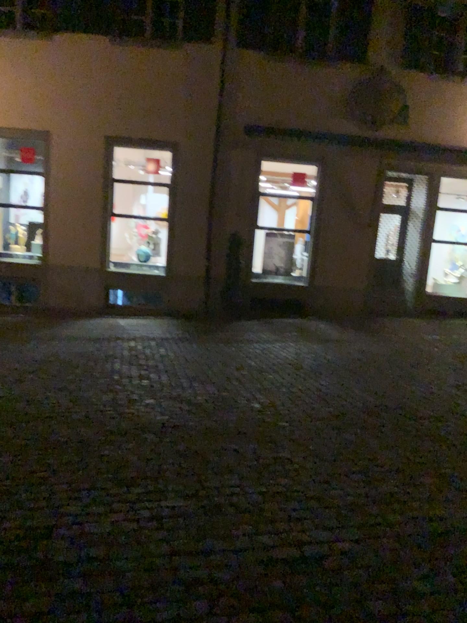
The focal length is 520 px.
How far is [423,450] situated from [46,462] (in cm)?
299

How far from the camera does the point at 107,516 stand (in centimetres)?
308

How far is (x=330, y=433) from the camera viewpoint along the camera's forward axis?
467 cm

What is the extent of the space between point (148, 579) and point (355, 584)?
0.99m

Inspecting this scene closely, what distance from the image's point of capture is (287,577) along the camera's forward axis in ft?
8.39

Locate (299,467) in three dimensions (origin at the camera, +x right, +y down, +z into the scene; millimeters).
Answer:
(497, 1214, 3895)

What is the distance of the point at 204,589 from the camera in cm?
244

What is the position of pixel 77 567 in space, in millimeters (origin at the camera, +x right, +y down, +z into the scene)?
(-766, 1297, 2578)

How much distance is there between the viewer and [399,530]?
3.00 m

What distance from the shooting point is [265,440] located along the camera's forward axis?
4.47m

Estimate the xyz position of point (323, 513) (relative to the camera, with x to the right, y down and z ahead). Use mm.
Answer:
(555, 1276, 3186)

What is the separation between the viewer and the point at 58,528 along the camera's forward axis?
9.61 feet

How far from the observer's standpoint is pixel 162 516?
311 cm

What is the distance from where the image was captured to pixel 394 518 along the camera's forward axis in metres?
3.14
